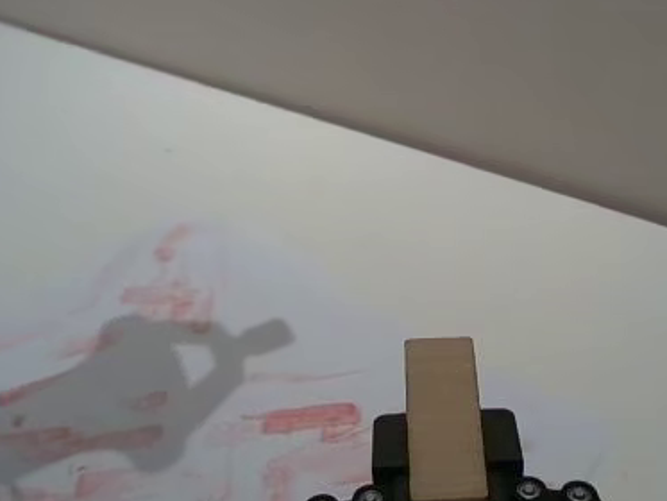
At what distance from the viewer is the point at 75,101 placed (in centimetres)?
58.1

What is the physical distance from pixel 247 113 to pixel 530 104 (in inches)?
8.76

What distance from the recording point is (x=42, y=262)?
41.8 centimetres

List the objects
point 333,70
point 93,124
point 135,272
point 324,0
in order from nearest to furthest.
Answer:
1. point 135,272
2. point 324,0
3. point 333,70
4. point 93,124

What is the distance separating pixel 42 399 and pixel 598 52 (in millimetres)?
317

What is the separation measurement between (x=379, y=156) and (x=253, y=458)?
0.234 meters

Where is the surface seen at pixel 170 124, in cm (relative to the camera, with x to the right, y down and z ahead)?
(-11.7, -9.2, 53.3)

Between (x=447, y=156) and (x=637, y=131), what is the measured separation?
130 mm

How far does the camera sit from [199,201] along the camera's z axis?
17.59 inches

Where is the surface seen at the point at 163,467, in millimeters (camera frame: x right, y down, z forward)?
(-67, 88, 293)

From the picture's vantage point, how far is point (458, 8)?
0.392m

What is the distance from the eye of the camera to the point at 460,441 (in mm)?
158

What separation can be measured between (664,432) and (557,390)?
47 mm

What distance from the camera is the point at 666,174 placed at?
0.362m

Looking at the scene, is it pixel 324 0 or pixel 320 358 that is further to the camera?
pixel 324 0

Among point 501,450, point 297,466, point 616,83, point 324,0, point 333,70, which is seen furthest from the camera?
point 333,70

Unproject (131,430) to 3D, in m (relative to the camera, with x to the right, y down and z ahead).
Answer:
(-0.085, 0.077, 0.312)

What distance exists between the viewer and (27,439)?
0.316m

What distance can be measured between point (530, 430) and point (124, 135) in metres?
0.371

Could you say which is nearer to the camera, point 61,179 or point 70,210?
point 70,210

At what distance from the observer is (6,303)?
0.392 m

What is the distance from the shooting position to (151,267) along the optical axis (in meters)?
0.400

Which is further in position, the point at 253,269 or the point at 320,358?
the point at 253,269
